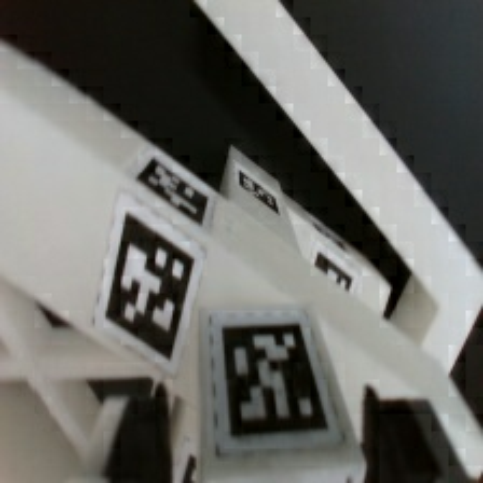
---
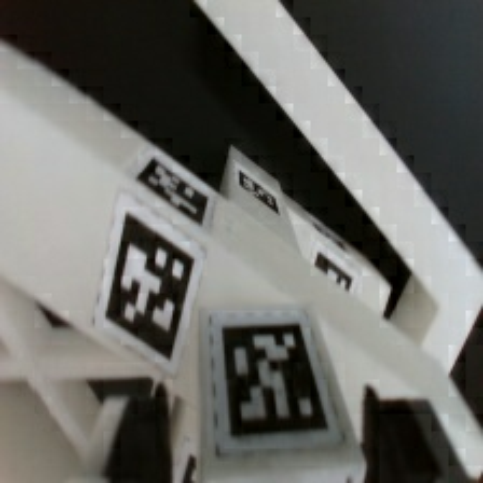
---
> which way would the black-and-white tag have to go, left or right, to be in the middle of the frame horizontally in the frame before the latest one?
right
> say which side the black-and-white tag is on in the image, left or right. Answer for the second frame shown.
left
